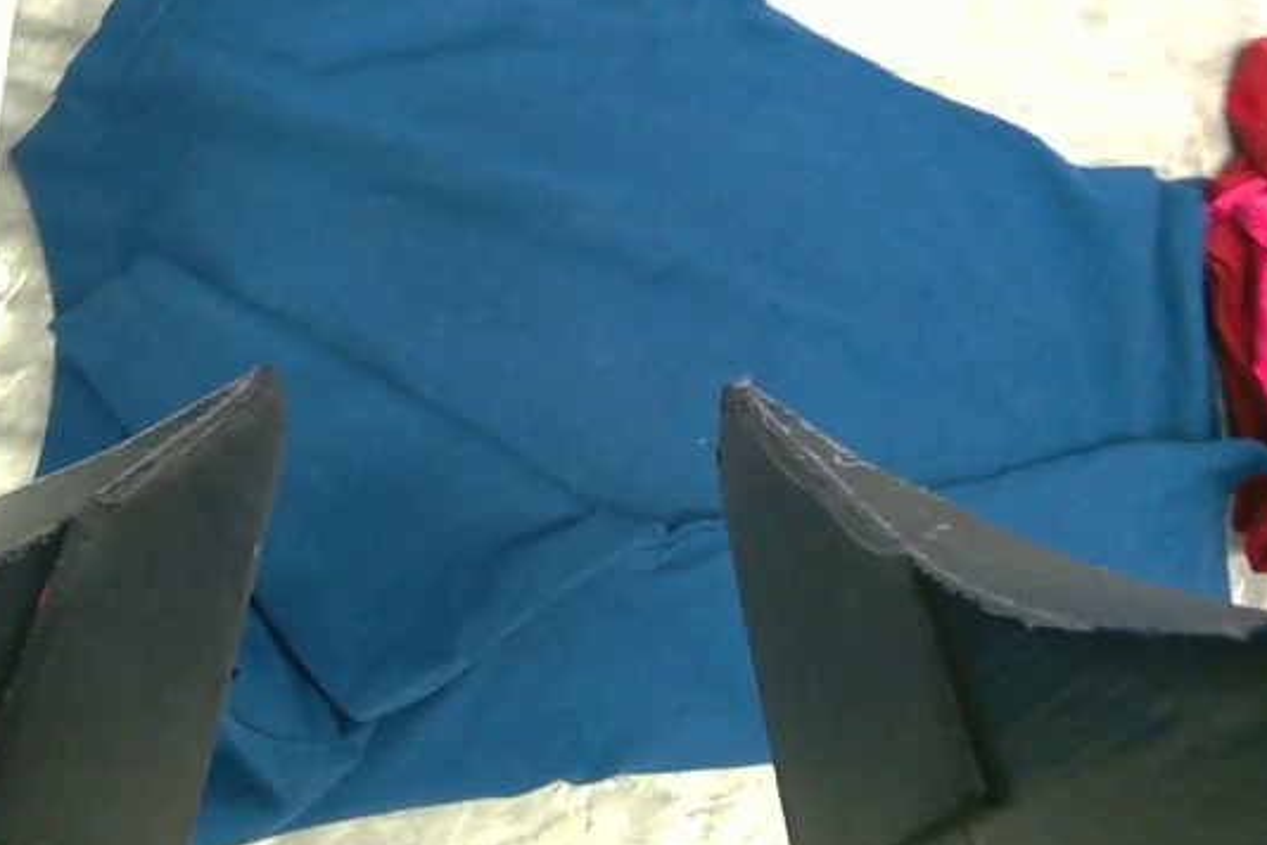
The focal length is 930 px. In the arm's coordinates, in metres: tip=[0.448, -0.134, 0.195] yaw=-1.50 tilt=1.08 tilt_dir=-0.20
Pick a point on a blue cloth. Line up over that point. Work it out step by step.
Blue cloth: pixel (447, 129)
Spot straight below the gripper: (281, 404)
Error right in the image ≈ 0.053 m
Error up in the image ≈ 0.100 m
Image right, in the arm's axes = (cos(yaw), sin(yaw)) = (cos(-1.50), sin(-1.50)) = (0.071, -0.997)
Image up, in the arm's axes = (-sin(yaw), cos(yaw)) = (0.997, 0.071)
Move = error right × image right + error up × image up = 0.053 × (0.071, -0.997) + 0.100 × (0.997, 0.071) = (0.103, -0.046) m
New position = tip + move = (0.448, -0.134) + (0.103, -0.046) = (0.551, -0.180) m
Length of the move = √(0.103² + (-0.046)²) = 0.113 m
Lined up to begin with (within 0.02 m)? 0.113 ≥ 0.02, so no
